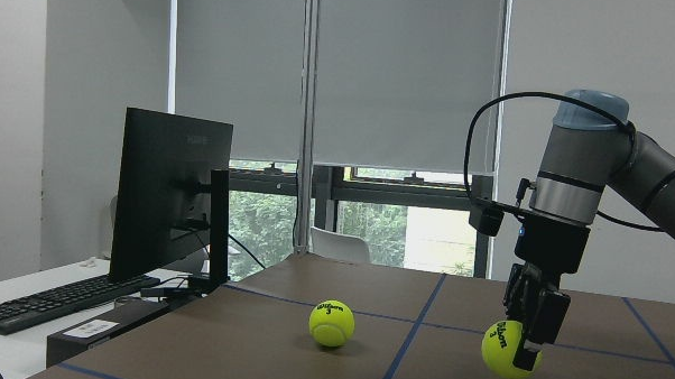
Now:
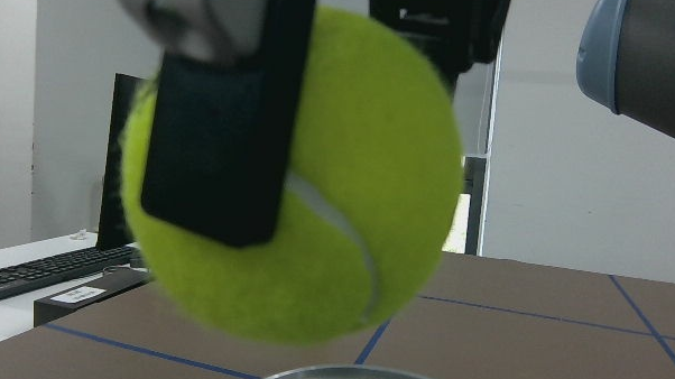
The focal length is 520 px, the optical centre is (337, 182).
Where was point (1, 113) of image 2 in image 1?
[11, 141]
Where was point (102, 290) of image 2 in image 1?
[114, 324]
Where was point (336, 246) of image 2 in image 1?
moved
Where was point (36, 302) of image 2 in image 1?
[49, 337]
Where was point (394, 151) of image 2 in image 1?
moved
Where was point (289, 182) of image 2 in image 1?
moved
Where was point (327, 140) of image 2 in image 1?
moved
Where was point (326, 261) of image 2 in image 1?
moved
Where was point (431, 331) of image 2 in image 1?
[446, 363]
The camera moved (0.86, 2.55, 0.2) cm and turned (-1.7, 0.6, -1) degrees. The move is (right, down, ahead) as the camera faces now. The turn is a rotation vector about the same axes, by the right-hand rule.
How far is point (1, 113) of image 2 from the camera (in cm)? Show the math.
In image 1: (11, 141)
Lens distortion: small
Corrected for the turn = (11, 141) rotated by (1.7, -0.6, 1) degrees = (3, 119)
Parallax in y = 119 − 113 = 6 px, too small to triangulate
Depth ≈ 214.6 cm
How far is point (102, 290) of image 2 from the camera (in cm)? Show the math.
In image 1: (114, 324)
Lens distortion: small
Corrected for the turn = (114, 324) rotated by (1.7, -0.6, 1) degrees = (107, 304)
Parallax in y = 304 − 290 = 14 px
Pixels from centre = 304 − 182 = 122 px
Depth = (focal length × move down − pixels from centre × move ahead) ÷ parallax = (520 × 2.55 − 122 × 0.2) ÷ 14 = (1326 − 24.4) ÷ 14 = 1301.6 ÷ 14 = 93.0 cm
